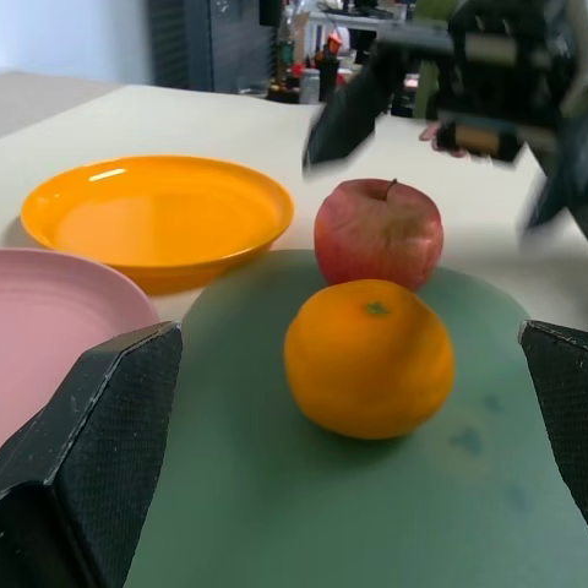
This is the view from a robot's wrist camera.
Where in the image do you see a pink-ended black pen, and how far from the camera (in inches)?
No pink-ended black pen in view, so I can't say.

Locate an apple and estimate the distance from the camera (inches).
(380, 230), 10 inches

